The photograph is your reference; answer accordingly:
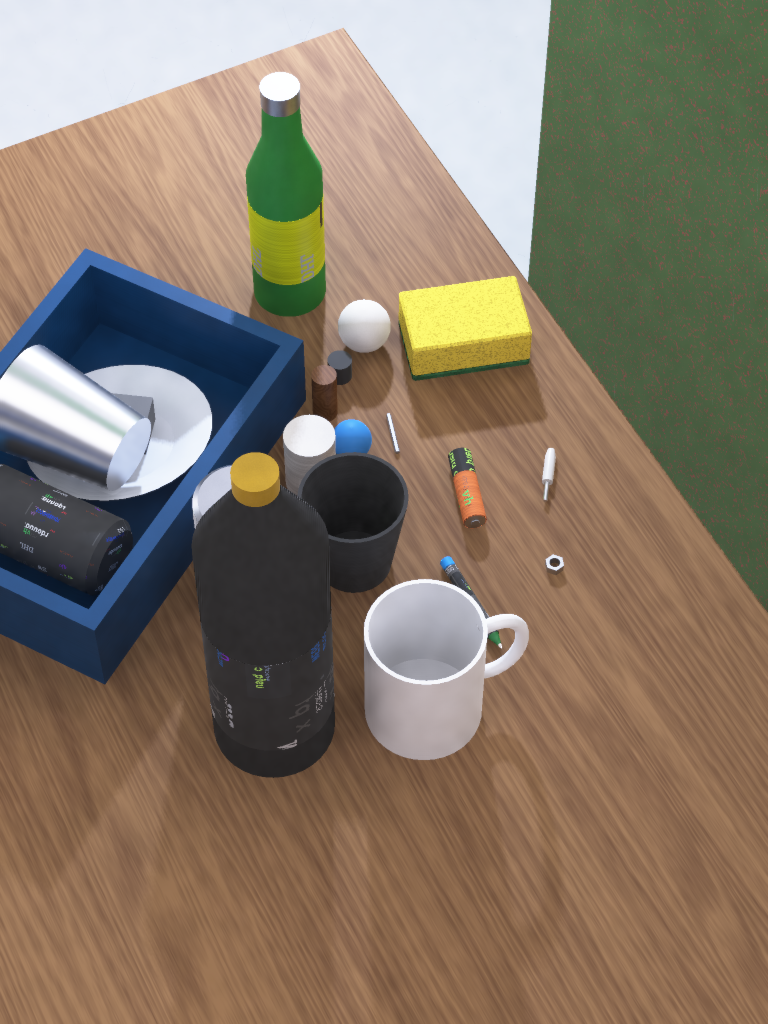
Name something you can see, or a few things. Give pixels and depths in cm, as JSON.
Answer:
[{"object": "cylinder", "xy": [324, 392], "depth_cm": 174.2}]

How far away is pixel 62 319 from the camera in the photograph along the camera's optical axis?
176.2cm

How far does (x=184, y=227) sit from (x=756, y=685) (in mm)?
631

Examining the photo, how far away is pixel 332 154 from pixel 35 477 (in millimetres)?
417

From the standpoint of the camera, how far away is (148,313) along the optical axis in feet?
5.840

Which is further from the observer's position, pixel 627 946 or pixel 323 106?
pixel 323 106

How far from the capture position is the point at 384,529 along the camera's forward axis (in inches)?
66.50

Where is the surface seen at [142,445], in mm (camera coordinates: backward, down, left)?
(-1690, -50, 183)

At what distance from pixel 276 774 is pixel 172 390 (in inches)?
13.62

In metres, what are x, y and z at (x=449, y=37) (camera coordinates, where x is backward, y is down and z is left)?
(-3.280, -0.698, -0.096)

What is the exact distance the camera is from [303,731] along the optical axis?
5.083 ft

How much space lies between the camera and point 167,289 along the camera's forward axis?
69.05 inches

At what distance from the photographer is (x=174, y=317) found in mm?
1766

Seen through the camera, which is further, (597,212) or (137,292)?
(597,212)

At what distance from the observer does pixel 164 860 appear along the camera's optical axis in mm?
1554

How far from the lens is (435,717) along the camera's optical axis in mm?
1550

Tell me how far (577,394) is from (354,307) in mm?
192

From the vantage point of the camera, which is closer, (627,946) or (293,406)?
(627,946)
